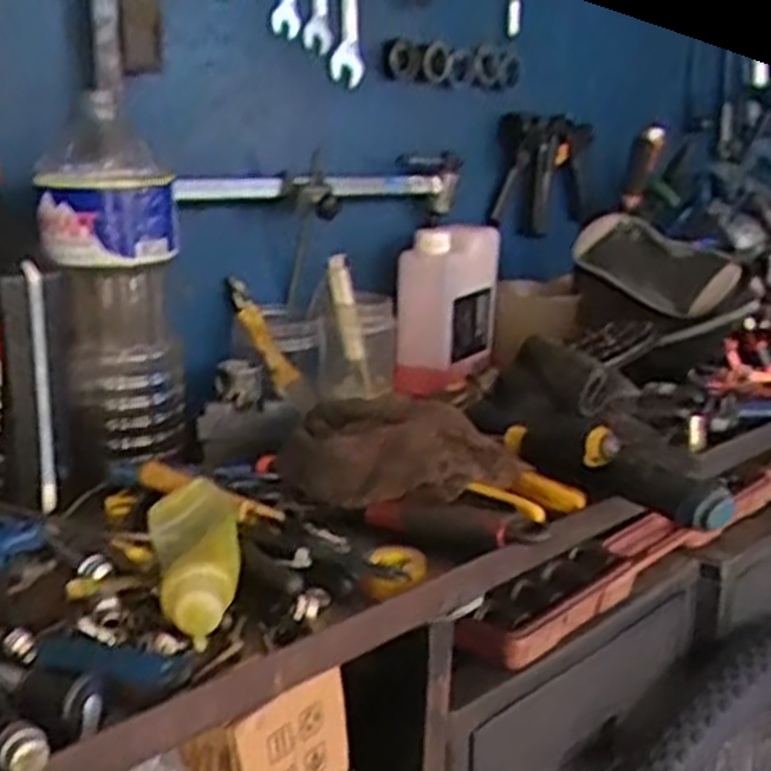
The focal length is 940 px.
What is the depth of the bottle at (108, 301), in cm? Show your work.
Edge pixels: (94, 91), (133, 460)
Physical size ~ 29.7 cm
Apparent size = sqrt((133 - 94)**2 + (460 - 91)**2) = 371 px
Distance from the camera = focal length * physical size / apparent size = 940 * 29.7 / 371 = 75.3 cm
